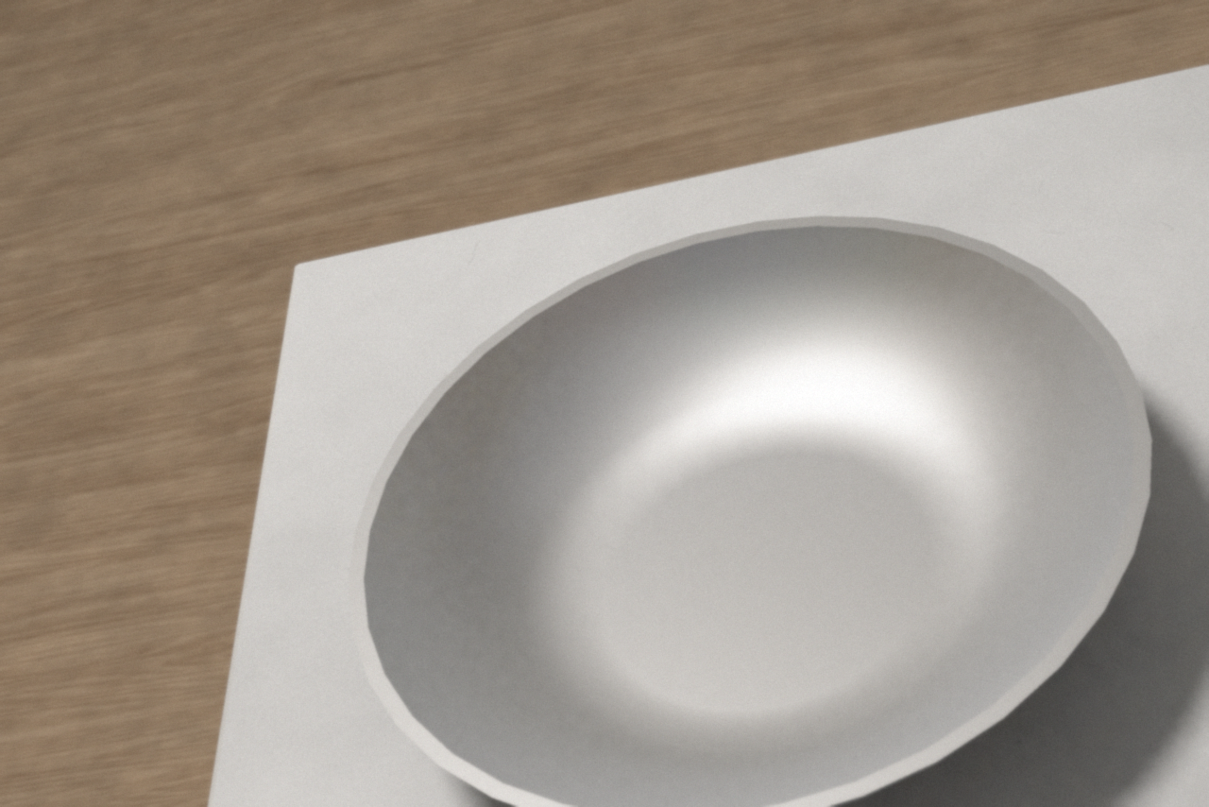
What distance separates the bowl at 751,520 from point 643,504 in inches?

0.9 inches.

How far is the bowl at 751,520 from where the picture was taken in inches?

17.0 inches.

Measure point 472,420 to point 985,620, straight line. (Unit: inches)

4.3 inches.

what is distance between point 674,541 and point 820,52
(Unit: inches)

67.3 inches.

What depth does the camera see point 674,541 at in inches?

17.0 inches.

